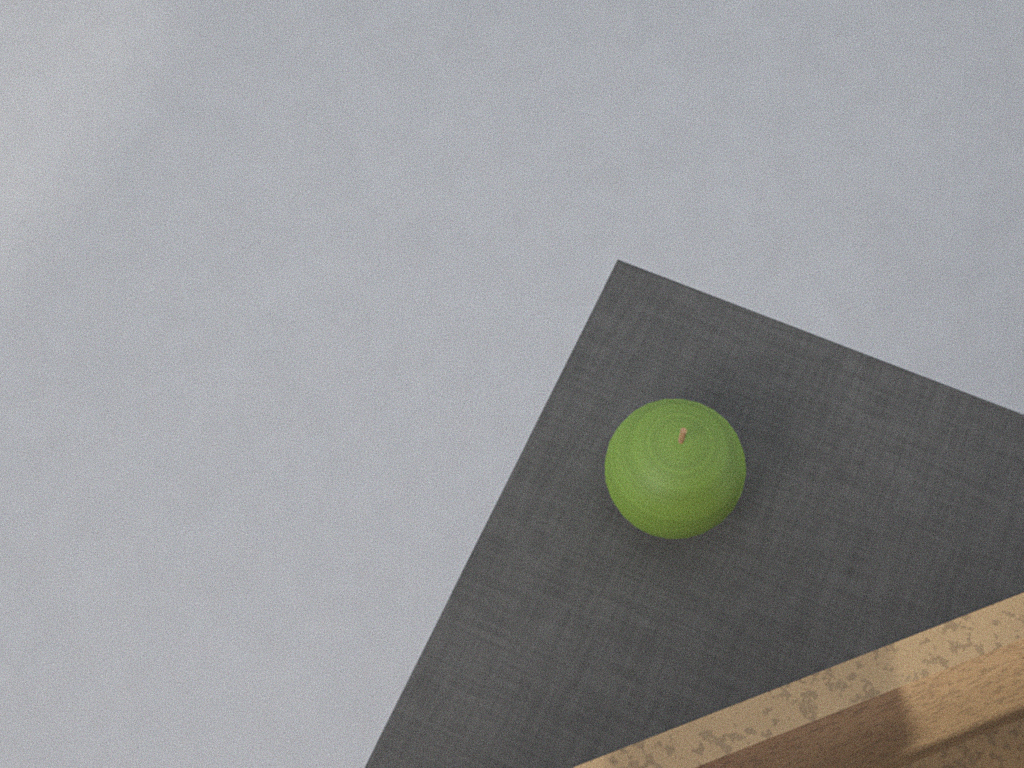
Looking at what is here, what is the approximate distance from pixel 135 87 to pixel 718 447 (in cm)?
118.0

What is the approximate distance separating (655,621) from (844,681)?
0.191 meters

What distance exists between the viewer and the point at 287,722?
1346 mm

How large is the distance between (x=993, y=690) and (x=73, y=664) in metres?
1.001

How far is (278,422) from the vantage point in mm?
1478

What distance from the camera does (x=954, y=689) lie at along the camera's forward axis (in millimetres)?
517

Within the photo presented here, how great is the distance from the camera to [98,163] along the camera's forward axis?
1.615m

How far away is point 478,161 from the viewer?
161.7 cm

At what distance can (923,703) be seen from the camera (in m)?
0.518

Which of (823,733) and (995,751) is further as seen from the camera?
(995,751)

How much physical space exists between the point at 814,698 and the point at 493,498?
3.196 feet

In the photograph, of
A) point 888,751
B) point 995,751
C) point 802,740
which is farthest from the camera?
point 995,751

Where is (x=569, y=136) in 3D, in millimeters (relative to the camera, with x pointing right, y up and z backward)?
(60, 260, -1631)

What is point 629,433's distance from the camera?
651 millimetres

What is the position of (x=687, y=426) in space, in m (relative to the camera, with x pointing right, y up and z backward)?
(0.073, -0.018, -0.644)

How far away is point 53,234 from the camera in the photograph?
1575mm

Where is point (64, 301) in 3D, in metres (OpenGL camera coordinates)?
(-0.444, 0.082, -1.539)

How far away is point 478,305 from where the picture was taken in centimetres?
153.7

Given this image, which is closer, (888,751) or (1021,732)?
(888,751)

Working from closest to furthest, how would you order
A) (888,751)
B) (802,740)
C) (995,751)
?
(802,740) → (888,751) → (995,751)

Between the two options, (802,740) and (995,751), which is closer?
(802,740)

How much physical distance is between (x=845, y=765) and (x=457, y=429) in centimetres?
92.5
